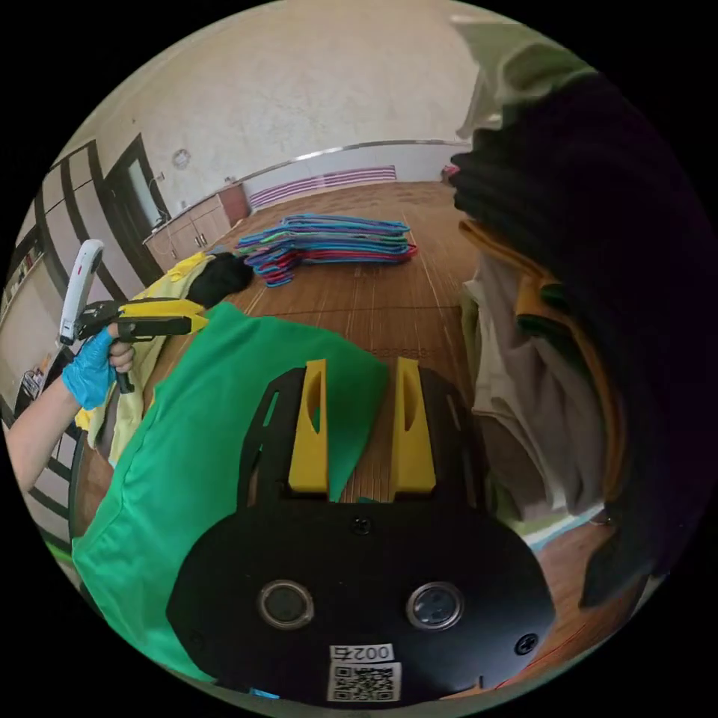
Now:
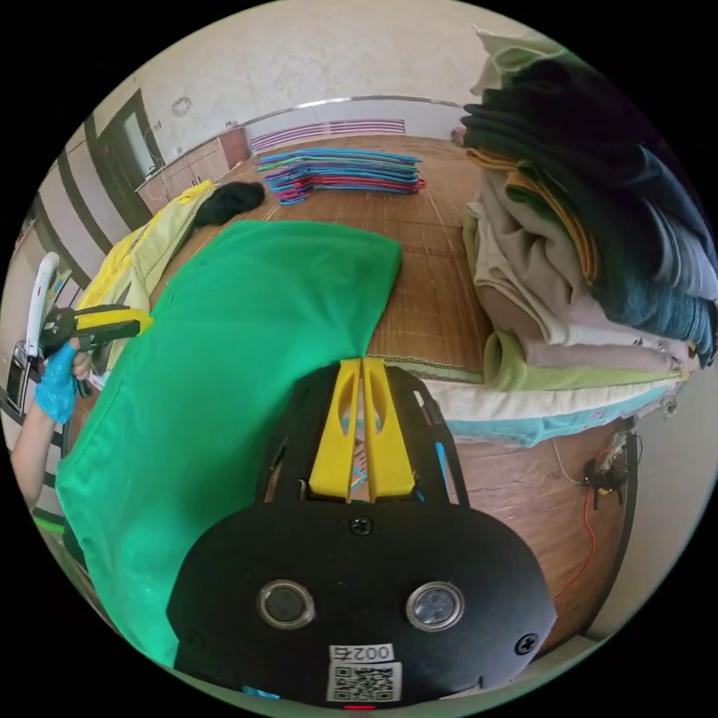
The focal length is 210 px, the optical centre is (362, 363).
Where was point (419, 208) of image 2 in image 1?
[412, 282]
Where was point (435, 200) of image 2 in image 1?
[429, 267]
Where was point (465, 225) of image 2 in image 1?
[464, 308]
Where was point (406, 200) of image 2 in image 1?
[397, 271]
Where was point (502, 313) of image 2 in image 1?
[502, 457]
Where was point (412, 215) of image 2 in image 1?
[404, 295]
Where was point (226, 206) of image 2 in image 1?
[215, 287]
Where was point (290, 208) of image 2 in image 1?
[276, 292]
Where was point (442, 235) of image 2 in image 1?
[438, 323]
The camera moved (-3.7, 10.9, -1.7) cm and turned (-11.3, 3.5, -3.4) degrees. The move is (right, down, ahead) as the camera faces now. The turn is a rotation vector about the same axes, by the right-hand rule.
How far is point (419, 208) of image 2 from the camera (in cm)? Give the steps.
Same point in image 1: (412, 282)
Lens distortion: too large to triangulate
Estimated depth ≈ 36.7 cm
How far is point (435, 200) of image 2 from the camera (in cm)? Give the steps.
Same point in image 1: (429, 267)
Lens distortion: too large to triangulate
Estimated depth ≈ 39.1 cm
